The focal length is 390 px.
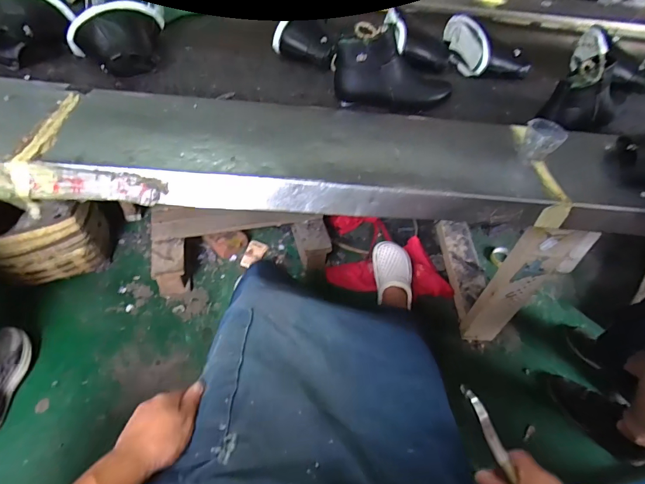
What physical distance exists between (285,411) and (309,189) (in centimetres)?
31.5

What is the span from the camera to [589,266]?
1552mm

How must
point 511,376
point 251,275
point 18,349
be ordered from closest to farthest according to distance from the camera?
point 251,275 < point 18,349 < point 511,376

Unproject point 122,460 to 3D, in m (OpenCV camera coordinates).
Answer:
(-0.208, 0.226, 0.400)

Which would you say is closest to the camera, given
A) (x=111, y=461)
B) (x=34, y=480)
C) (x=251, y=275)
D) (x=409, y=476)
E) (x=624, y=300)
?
(x=111, y=461)

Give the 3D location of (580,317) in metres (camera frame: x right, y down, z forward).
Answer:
(0.939, 0.275, 1.404)

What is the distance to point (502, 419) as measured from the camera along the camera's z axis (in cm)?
114.6

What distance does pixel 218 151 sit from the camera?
63.1 centimetres

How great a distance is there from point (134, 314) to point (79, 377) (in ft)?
0.737

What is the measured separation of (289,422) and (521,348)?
104.5cm

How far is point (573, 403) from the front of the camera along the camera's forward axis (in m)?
1.108

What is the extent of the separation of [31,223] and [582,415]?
5.567 ft

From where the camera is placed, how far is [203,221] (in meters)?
1.297

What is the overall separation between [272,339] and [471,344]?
914mm

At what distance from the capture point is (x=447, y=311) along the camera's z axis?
125.2cm

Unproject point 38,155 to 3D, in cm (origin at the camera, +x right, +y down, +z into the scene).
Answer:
(-43.5, -13.2, 59.2)

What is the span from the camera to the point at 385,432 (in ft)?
1.641

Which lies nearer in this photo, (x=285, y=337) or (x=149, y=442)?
(x=149, y=442)

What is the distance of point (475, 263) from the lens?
1.342m

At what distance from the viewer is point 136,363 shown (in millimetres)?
1111

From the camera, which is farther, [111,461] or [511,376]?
[511,376]

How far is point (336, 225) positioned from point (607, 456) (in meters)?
1.077

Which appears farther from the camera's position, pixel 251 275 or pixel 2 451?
pixel 2 451
